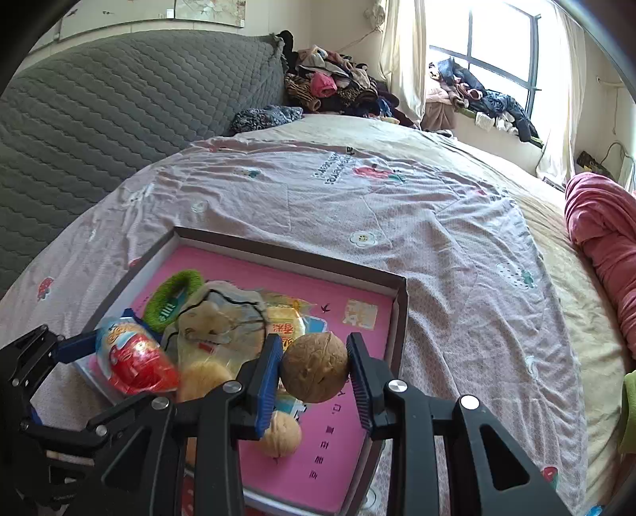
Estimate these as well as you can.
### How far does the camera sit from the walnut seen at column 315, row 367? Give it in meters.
It's 0.099 m away.

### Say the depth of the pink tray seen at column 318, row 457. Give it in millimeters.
Its depth is about 144 mm.

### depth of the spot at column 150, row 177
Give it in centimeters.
48.7 cm from the camera.

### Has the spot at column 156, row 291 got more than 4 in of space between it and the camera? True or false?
True.

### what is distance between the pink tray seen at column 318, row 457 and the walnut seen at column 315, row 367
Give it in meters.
Around 0.103 m.

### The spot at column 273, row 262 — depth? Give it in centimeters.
Somewhere near 27.4 cm.

